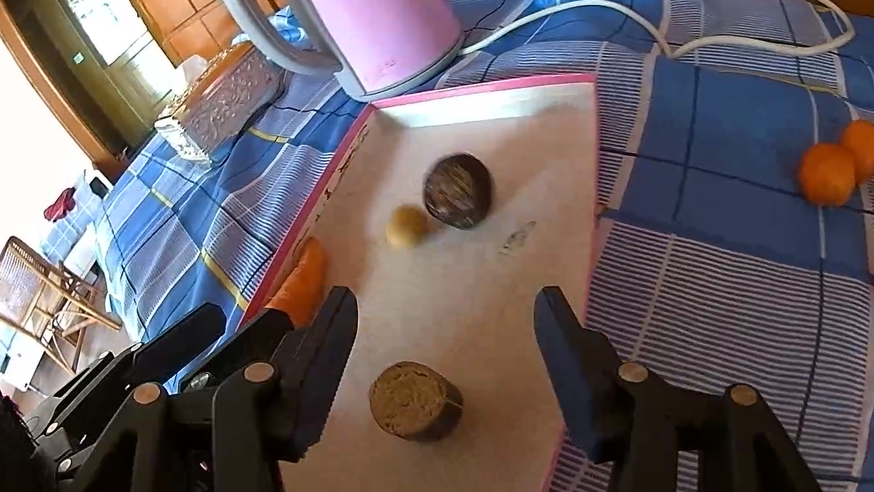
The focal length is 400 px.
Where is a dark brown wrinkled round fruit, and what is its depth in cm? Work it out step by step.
Location: (458, 186)
Endpoints: (458, 153), (458, 228)
Size in the image = 228 - 153 = 75 px
Actual size ~ 4.3 cm
Depth = focal length * actual size / size in the image = 400 * 4.3 / 75 = 22.9 cm
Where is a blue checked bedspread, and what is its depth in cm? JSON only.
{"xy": [722, 280], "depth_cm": 16.0}
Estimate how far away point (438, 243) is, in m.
0.237
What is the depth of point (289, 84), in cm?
54.0
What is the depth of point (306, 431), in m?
0.066
